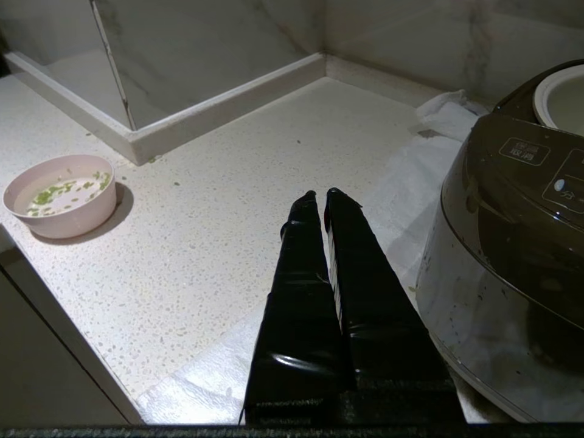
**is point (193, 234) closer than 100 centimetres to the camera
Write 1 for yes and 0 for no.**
1

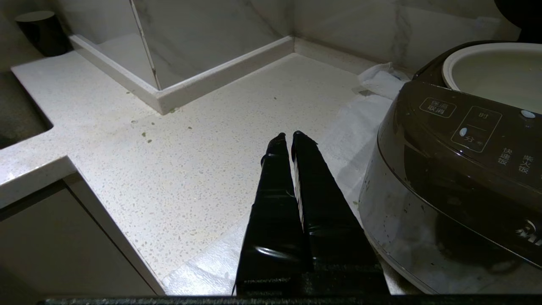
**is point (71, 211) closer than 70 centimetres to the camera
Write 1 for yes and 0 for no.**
1

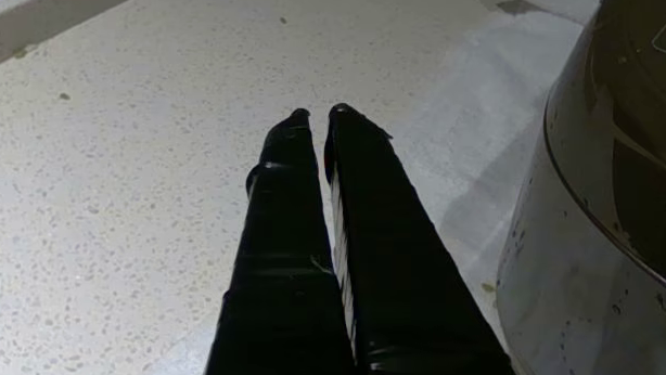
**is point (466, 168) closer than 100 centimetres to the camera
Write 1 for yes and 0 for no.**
1

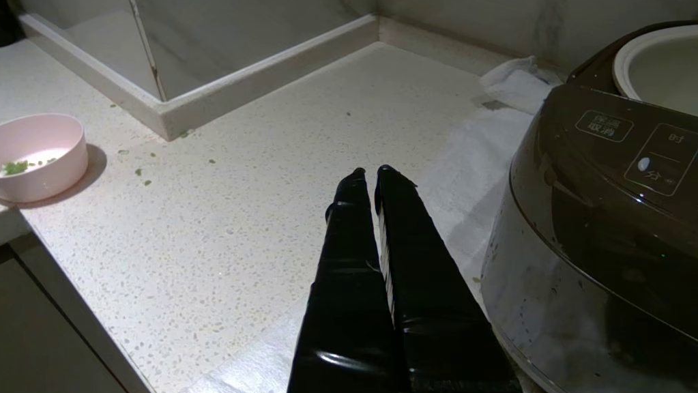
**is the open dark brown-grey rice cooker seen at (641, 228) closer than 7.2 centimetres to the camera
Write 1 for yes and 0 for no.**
0

